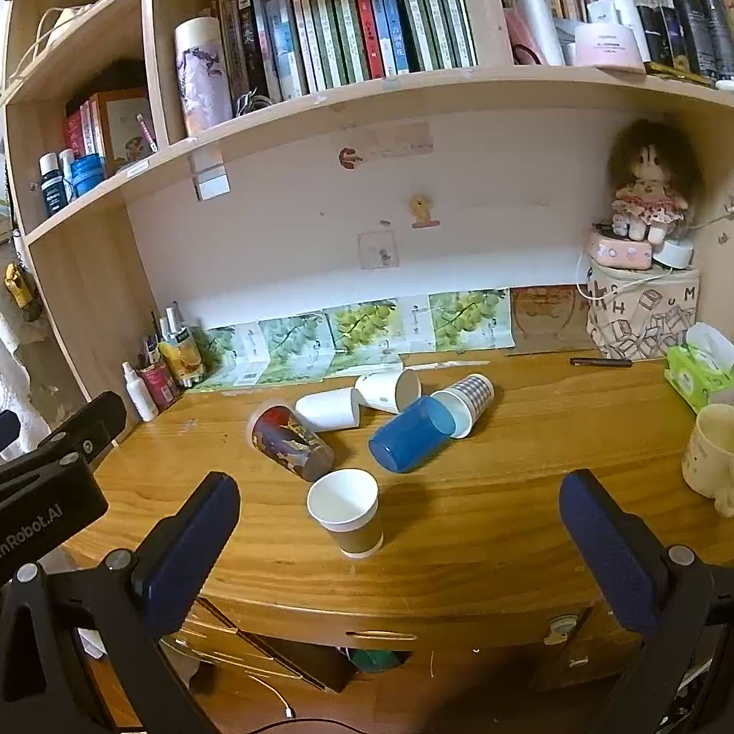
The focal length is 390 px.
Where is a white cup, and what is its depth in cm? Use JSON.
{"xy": [330, 410], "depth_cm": 55.6}
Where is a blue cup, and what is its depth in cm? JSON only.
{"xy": [414, 435], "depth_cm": 48.3}
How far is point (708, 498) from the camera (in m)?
0.333
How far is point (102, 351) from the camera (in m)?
0.601
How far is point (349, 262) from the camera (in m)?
0.711
